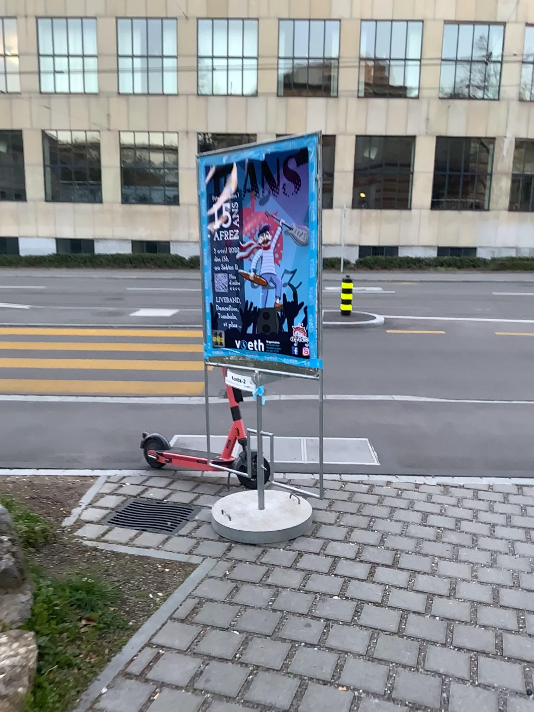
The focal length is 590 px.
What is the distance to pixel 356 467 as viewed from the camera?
456 cm

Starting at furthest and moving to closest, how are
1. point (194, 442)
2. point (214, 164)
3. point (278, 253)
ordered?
point (194, 442) → point (214, 164) → point (278, 253)

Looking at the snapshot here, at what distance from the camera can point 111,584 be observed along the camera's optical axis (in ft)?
9.39

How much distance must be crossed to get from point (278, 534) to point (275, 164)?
2065 millimetres

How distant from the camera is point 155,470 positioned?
4.54 m

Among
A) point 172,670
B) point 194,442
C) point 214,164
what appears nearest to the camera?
point 172,670

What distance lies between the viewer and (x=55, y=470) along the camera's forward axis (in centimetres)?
452

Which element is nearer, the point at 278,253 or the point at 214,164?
the point at 278,253

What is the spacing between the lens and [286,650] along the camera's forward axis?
2354 mm

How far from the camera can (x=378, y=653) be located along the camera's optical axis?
7.71 ft

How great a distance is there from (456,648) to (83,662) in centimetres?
148

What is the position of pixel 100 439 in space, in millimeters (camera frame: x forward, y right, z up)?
(4617, -1297, -714)

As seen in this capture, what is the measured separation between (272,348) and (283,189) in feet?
2.93

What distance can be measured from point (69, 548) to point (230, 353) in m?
1.42

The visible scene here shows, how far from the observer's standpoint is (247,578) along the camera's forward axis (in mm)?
2916

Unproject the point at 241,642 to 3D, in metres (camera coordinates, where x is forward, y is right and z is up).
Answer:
(2.41, -0.10, -1.20)

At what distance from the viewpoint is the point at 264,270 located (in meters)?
3.39

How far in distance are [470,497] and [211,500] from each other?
174cm

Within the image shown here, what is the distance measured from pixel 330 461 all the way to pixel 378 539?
135cm

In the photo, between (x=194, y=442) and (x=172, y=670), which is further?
(x=194, y=442)

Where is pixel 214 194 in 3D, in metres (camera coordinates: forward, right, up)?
(3.57, -0.31, 0.93)

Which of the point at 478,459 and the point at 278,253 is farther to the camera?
the point at 478,459

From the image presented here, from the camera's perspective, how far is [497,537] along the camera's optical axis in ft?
11.1
